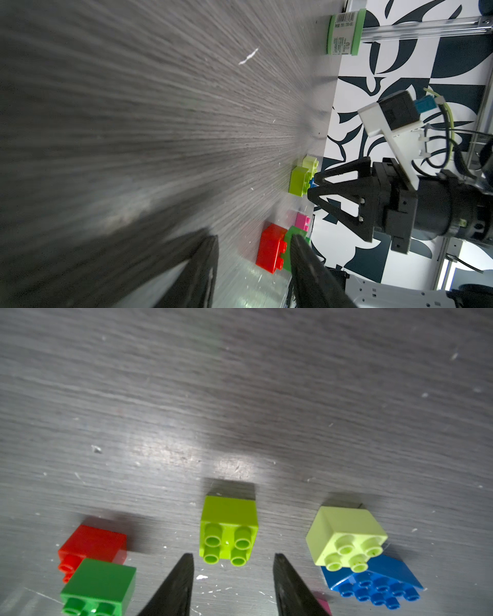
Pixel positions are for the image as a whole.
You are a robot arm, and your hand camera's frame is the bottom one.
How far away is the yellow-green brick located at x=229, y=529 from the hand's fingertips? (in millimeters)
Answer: 18 mm
